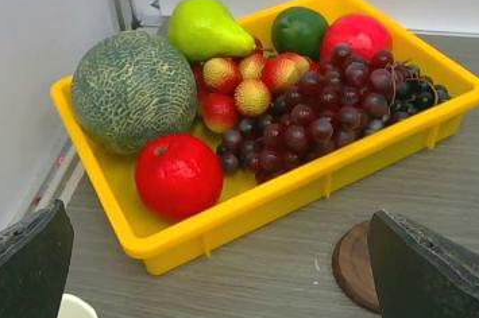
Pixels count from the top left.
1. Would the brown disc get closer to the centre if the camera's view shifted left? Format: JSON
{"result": "no"}
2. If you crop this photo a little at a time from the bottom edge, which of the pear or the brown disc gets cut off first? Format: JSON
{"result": "the brown disc"}
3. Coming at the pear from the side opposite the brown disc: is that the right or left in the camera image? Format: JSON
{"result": "left"}
